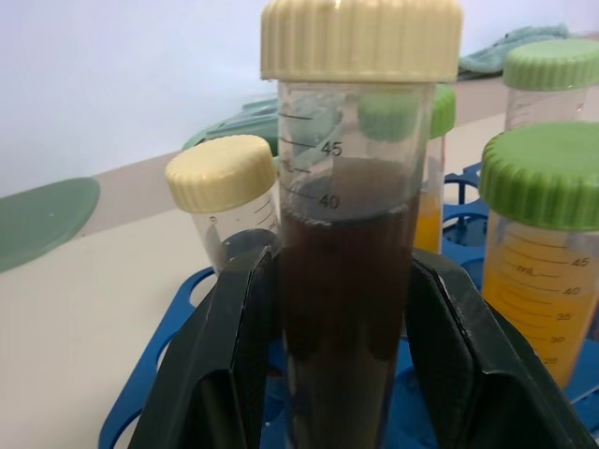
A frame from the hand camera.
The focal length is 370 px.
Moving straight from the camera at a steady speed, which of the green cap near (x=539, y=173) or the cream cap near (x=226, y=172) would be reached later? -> The cream cap.
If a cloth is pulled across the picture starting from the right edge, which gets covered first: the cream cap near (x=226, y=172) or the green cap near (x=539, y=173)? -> The green cap.
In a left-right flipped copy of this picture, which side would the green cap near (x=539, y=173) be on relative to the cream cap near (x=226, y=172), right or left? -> Left.
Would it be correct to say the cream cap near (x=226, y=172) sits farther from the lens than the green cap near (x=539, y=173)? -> Yes.
